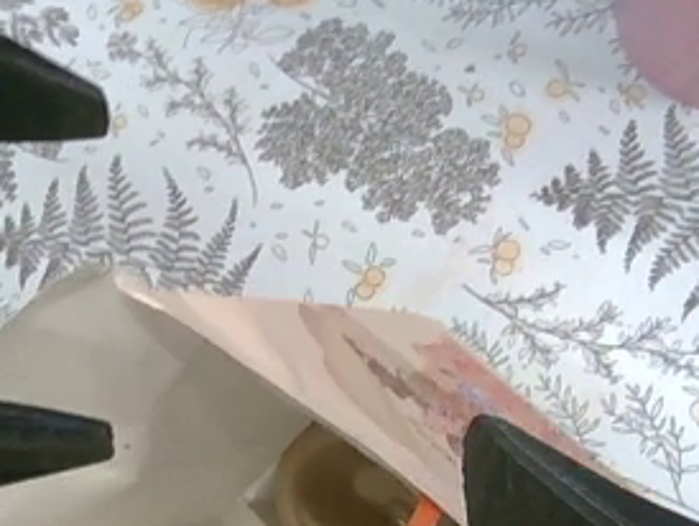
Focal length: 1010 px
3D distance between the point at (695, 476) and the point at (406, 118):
204 mm
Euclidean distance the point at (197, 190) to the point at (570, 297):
187 mm
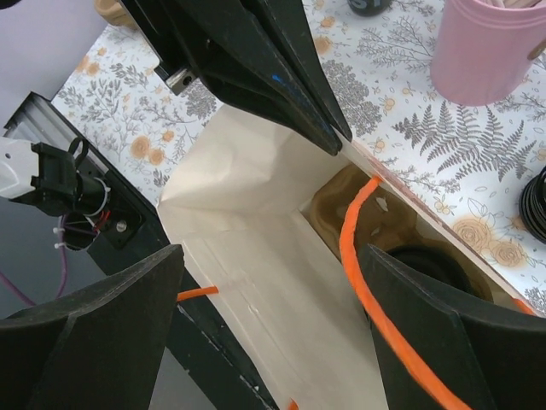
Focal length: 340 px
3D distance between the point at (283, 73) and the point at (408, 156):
324 mm
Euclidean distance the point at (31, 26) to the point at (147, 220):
428 mm
